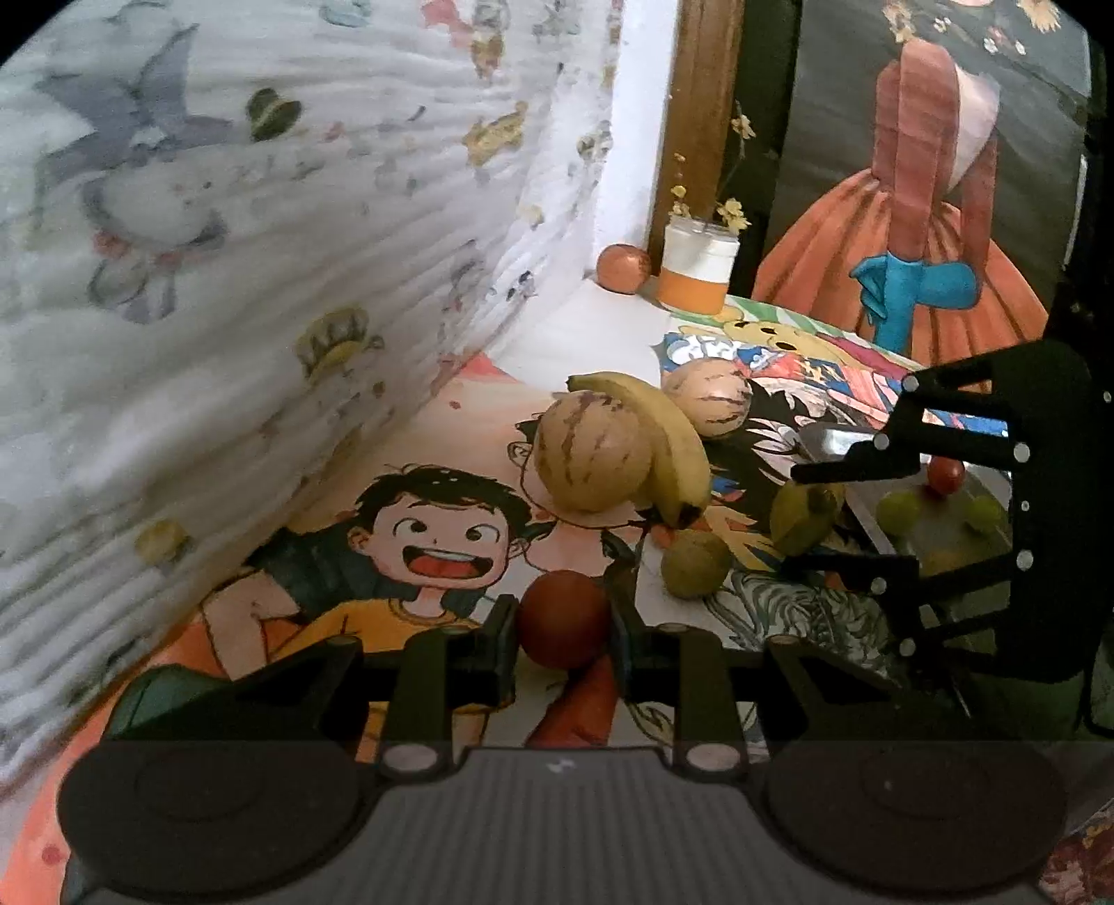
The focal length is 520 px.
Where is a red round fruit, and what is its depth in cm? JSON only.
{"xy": [562, 620], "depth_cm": 14.0}
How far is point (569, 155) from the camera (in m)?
0.320
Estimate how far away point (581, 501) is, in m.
0.217
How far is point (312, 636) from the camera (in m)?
0.152
